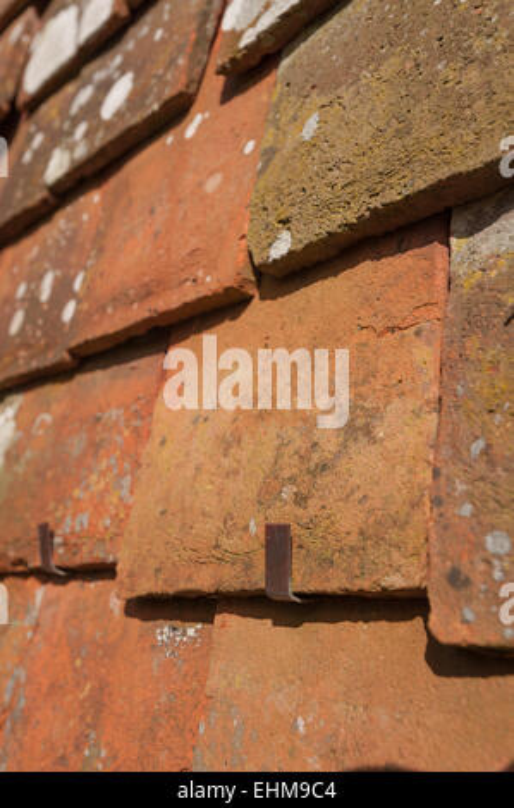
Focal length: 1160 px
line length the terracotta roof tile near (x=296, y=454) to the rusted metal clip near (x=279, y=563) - 1.7 inches
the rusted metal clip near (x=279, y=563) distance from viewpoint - 16.2 inches
